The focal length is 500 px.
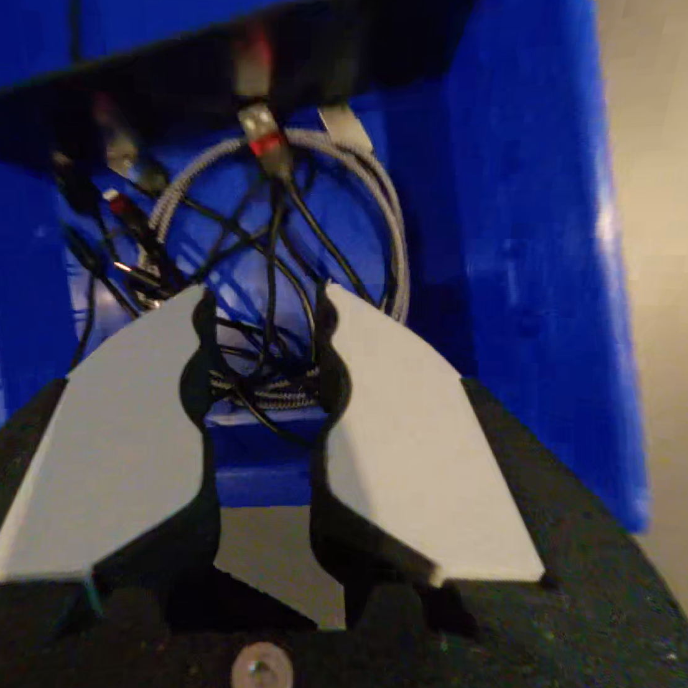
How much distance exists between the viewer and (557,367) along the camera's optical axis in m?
0.138

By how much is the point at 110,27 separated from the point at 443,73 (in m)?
0.154

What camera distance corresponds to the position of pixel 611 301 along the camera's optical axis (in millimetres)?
111

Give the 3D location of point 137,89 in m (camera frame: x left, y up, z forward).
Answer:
(0.071, 0.086, 0.158)

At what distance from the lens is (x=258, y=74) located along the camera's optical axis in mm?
166

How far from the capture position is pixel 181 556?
68mm

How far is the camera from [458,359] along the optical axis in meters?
0.214

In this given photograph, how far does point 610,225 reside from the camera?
10.9 cm

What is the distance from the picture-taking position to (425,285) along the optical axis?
0.698 ft

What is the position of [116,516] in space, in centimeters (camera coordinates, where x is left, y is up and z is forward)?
(3.2, -2.4, 6.6)

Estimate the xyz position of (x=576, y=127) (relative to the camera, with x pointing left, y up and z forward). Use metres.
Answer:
(-0.046, 0.045, 0.111)

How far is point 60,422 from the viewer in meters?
0.078

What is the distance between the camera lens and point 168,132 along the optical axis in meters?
0.198
